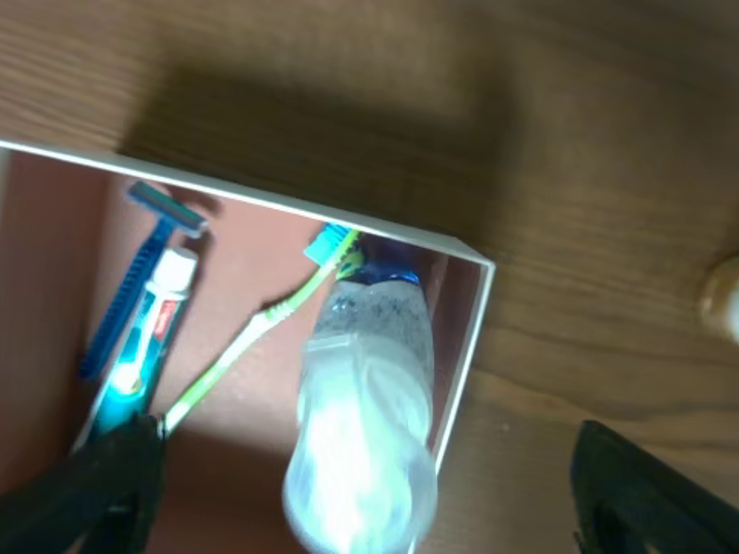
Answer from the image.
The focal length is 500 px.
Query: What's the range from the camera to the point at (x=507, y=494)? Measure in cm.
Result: 29.3 cm
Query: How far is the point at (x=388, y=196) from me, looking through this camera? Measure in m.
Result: 0.264 m
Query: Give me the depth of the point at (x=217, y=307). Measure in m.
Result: 0.273 m
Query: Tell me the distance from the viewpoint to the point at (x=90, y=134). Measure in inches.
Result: 10.2 in
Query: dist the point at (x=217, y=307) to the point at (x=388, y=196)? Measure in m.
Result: 0.111 m
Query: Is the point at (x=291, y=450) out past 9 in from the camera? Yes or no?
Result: yes
